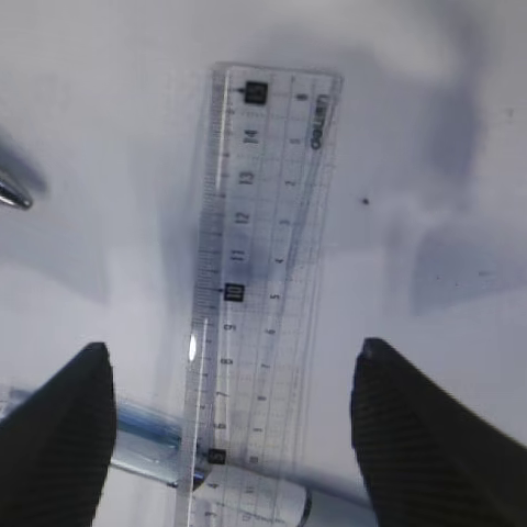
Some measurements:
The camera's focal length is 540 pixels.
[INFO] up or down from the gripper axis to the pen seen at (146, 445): down
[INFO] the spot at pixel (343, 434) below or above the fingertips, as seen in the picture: below
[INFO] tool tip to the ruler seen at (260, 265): 0.028m
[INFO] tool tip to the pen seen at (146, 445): 0.056m
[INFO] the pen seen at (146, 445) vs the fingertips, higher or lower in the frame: lower
